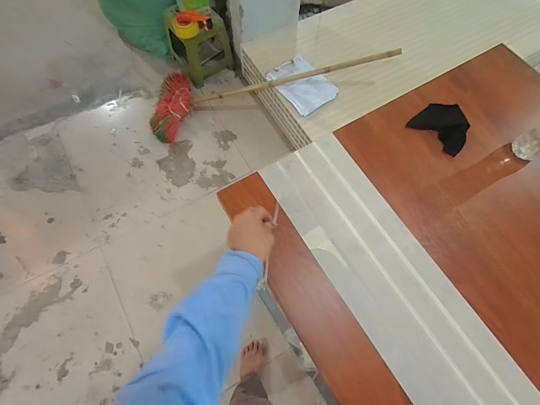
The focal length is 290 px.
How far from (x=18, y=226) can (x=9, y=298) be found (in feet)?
1.099

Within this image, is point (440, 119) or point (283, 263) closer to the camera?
point (283, 263)

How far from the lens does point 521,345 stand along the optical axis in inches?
20.48

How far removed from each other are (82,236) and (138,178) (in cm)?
36.7

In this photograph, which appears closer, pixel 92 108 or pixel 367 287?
pixel 367 287

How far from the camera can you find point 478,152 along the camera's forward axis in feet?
2.093

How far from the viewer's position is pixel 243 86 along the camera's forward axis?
1.685 m

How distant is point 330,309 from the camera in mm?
532

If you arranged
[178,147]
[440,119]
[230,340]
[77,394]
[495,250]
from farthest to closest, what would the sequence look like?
1. [178,147]
2. [77,394]
3. [440,119]
4. [495,250]
5. [230,340]

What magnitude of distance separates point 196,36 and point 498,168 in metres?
1.405

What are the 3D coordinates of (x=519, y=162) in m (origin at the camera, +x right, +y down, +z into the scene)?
(0.556, -0.090, 0.654)

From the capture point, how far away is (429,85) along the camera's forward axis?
0.730 m

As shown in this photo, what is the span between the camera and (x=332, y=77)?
1477 millimetres

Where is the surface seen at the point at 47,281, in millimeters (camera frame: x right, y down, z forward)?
(-983, 348, 1295)

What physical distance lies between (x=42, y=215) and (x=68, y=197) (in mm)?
136

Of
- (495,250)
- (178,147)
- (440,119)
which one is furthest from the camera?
(178,147)

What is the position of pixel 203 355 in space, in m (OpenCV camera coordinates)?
(-0.081, 0.188, 0.362)

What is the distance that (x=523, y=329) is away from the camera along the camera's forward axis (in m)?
0.528

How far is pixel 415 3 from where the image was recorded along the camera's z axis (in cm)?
167.4

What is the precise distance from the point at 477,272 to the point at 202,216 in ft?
3.787

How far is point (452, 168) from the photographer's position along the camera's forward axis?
25.28 inches

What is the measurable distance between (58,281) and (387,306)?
139.5 centimetres
